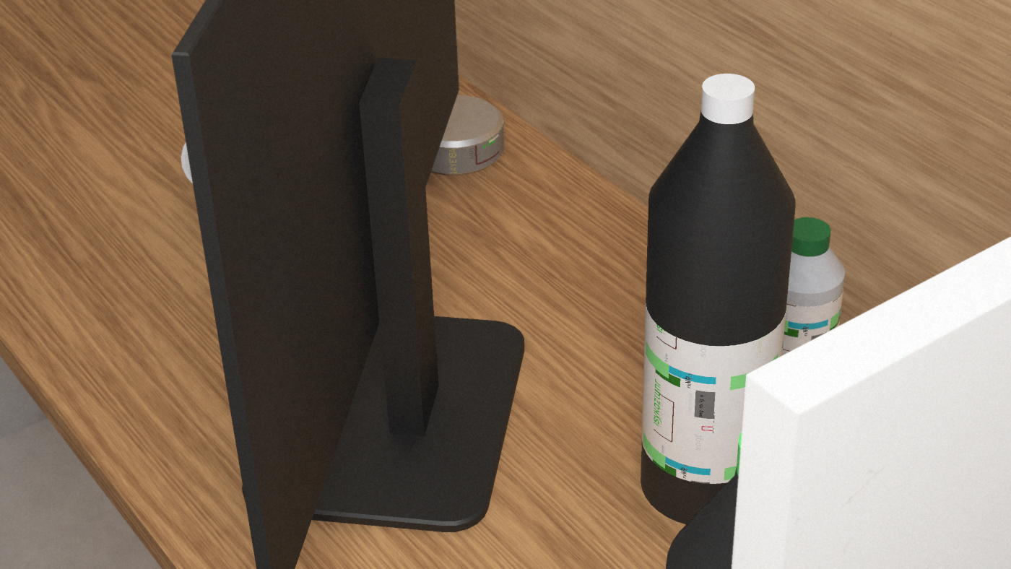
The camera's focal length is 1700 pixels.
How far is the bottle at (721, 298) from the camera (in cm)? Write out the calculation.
Actual size ~ 8.6 cm
Endpoints: (645, 296), (787, 301)
Apparent size = sqrt((787 - 645)**2 + (301 - 296)**2) = 142 px
Distance = focal length * actual size / apparent size = 1700 * 8.6 / 142 = 103.0 cm
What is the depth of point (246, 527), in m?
1.140
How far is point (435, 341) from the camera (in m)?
1.208
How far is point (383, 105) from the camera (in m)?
1.032
